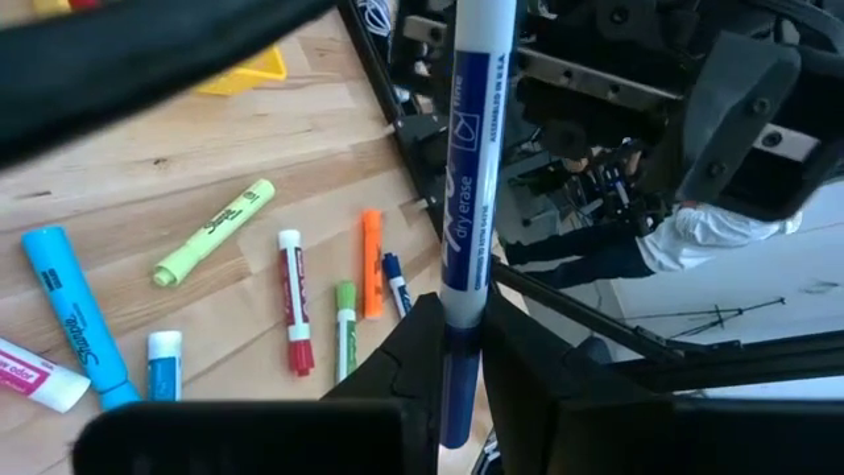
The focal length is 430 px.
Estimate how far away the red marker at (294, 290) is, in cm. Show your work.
Real size ≈ 12.0 cm
Edges: (289, 229), (303, 375)
Apparent size = √((303 - 289)² + (375 - 229)²) = 147 px
Depth = focal length × real size / apparent size = 430 × 12.0 / 147 = 35.1 cm
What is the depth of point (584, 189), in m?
3.185
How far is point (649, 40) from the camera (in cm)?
16.5
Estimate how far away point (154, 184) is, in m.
0.298
